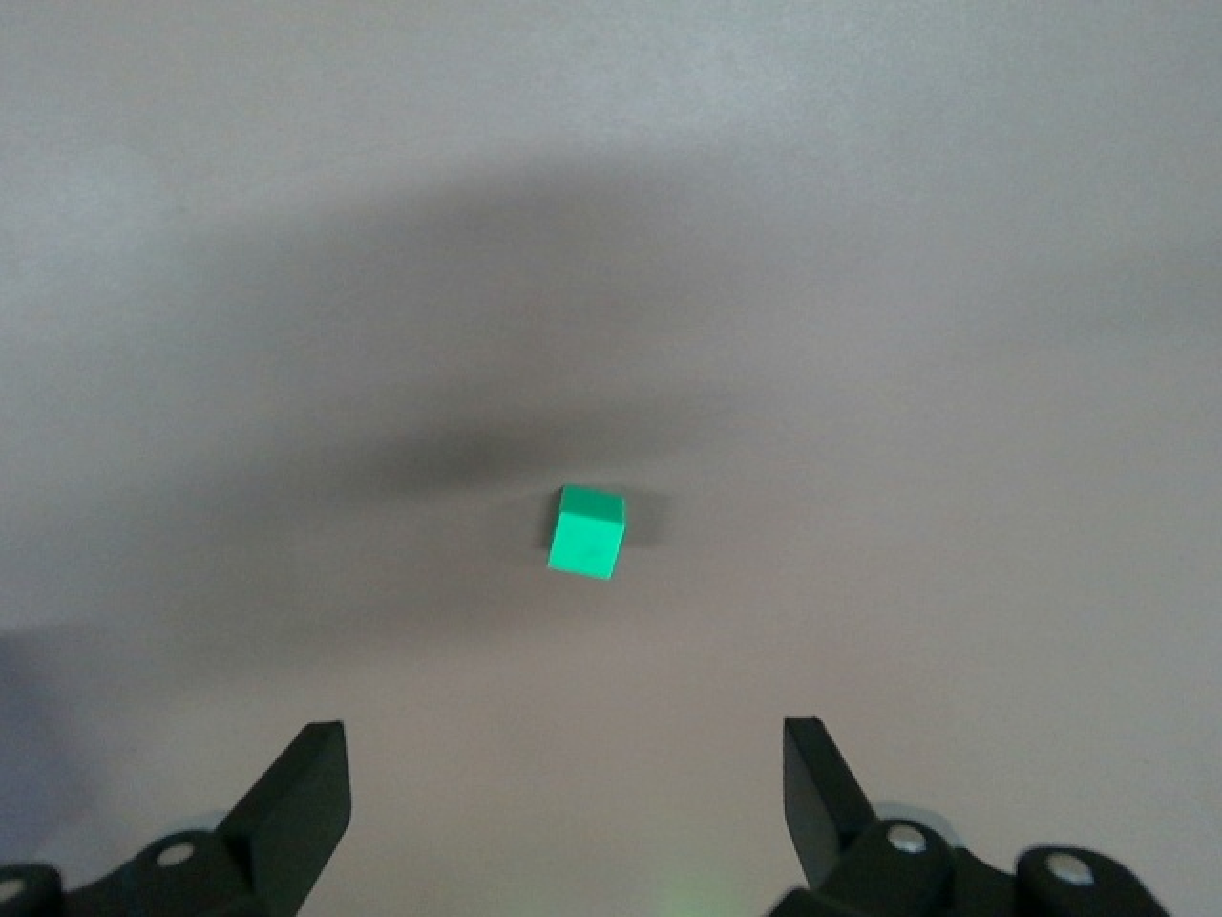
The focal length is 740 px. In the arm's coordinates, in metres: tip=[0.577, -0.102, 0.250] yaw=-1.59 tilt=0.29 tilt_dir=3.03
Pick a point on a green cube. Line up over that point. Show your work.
Green cube: at (592, 524)
Going straight down, the gripper lands at: (603, 382)
Error right in the picture ≈ -0.006 m
Error up in the picture ≈ -0.071 m
Picture right, in the arm's axes = (cos(yaw), sin(yaw)) = (cos(-1.59), sin(-1.59)) = (-0.019, -1.000)
Picture up, in the arm's axes = (-sin(yaw), cos(yaw)) = (1.000, -0.019)
Move = error right × picture right + error up × picture up = -0.006 × (-0.019, -1.000) + (-0.071) × (1.000, -0.019) = (-0.071, 0.007) m
Target = tip + move = (0.577, -0.102) + (-0.071, 0.007) = (0.506, -0.095) m
Distance to move = √((-0.071)² + 0.007²) = 0.071 m
Lined up already (within 0.02 m)? 0.071 ≥ 0.02, so no
